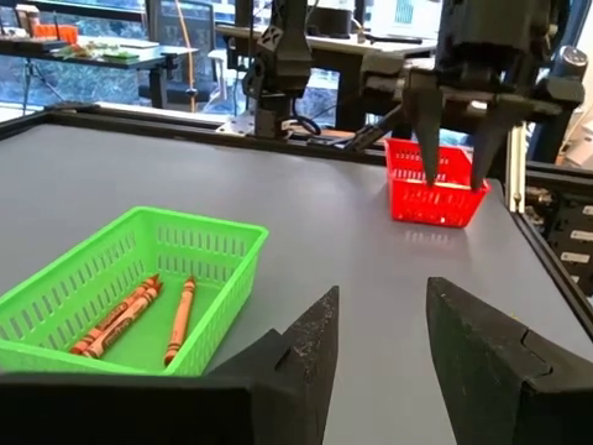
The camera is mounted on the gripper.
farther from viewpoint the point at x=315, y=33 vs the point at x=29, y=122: point at x=315, y=33
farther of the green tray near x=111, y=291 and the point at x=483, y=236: point at x=483, y=236
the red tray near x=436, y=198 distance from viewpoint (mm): 434
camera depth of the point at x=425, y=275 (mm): 370
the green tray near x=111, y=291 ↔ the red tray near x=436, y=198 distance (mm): 327
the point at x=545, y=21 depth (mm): 256
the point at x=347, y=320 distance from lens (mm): 310
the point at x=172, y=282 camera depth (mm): 336
